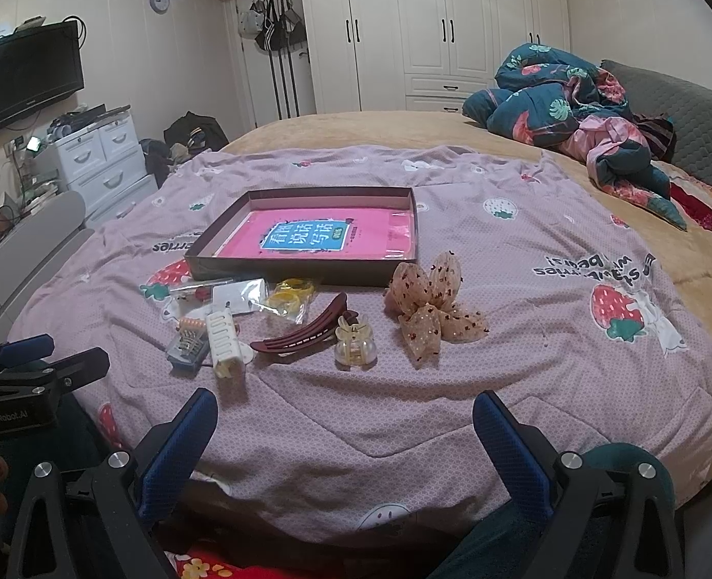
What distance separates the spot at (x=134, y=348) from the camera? 29.5 cm
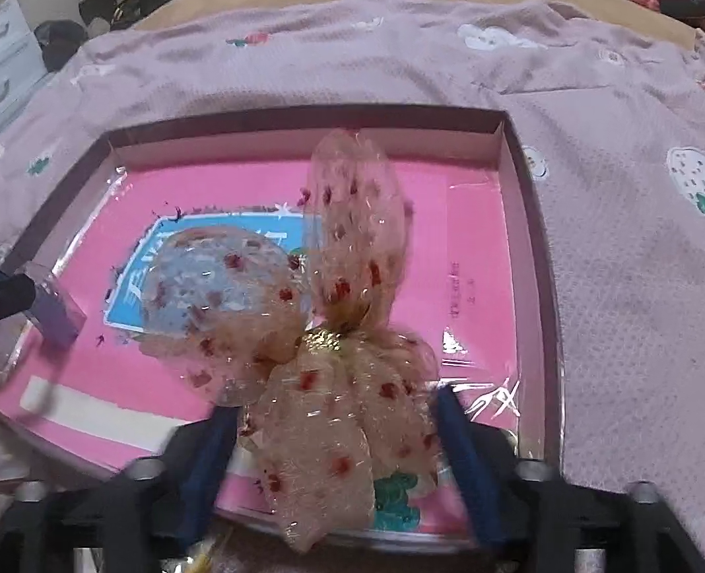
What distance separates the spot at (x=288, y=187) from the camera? 24.8 cm
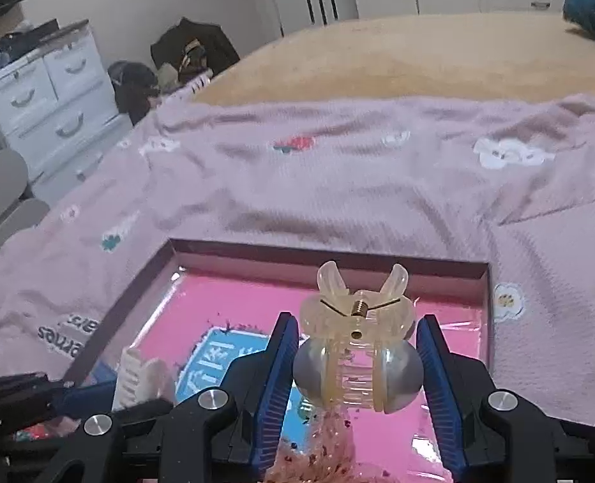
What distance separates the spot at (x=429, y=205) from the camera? 35.8 cm
